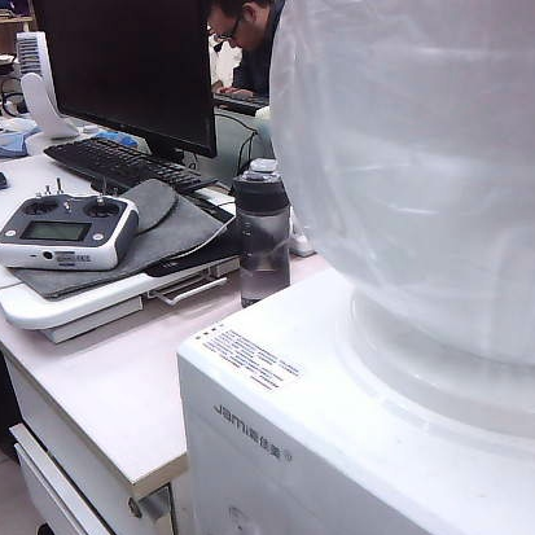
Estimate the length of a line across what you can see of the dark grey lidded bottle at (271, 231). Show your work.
Real span ≈ 6.3 cm
Edge pixels: (242, 233), (290, 230)
Span in pixels = √((290 - 242)² + (233 - 230)²) = 48 px
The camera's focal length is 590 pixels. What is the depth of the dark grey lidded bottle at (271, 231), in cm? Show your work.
Distance from the camera = focal length × real span / span in pixels = 590 × 6.3 / 48 = 77.4 cm
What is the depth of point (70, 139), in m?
1.496
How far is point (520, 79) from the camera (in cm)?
19.1
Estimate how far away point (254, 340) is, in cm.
37.2
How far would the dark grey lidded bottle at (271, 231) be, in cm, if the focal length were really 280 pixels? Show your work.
Distance from the camera = focal length × real span / span in pixels = 280 × 6.3 / 48 = 36.8 cm
